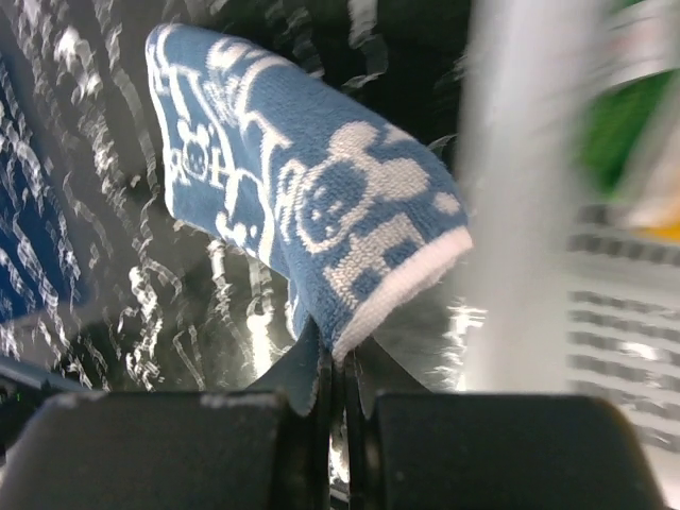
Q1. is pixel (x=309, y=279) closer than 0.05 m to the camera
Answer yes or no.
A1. No.

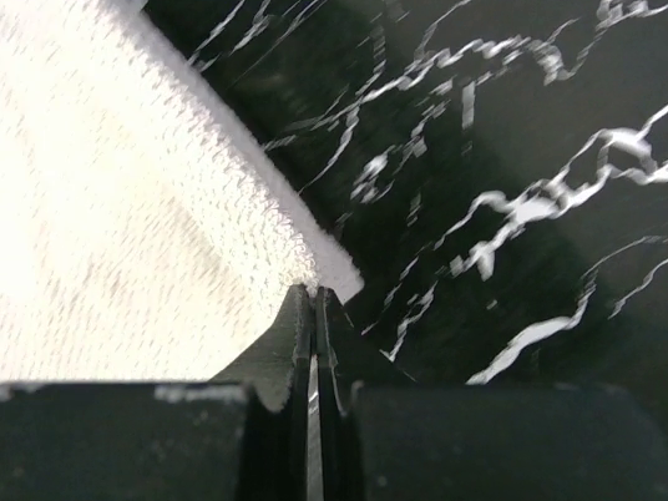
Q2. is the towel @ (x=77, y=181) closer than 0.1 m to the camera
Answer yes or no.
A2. No.

